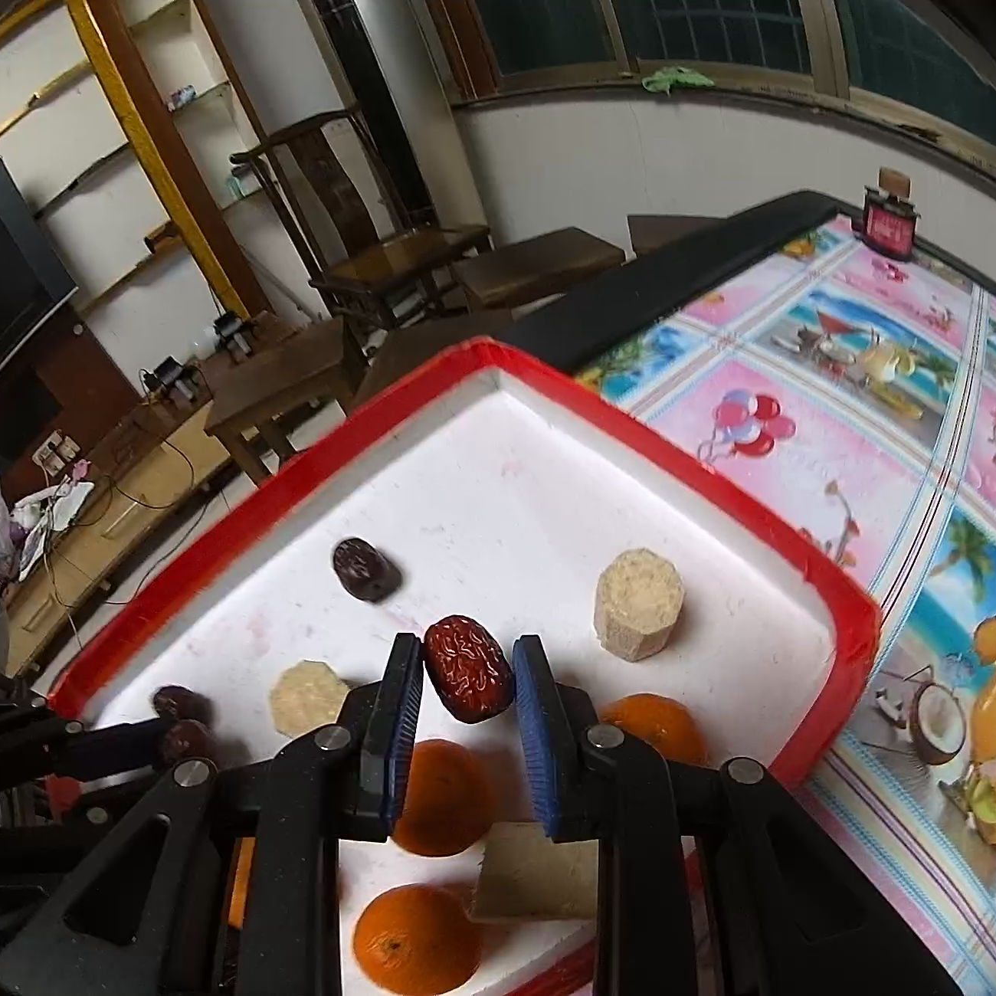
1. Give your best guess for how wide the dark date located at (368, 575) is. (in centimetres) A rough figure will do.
2
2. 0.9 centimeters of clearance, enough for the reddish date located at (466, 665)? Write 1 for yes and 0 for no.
0
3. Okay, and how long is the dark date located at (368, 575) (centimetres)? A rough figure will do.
3
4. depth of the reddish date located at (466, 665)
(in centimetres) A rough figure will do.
11
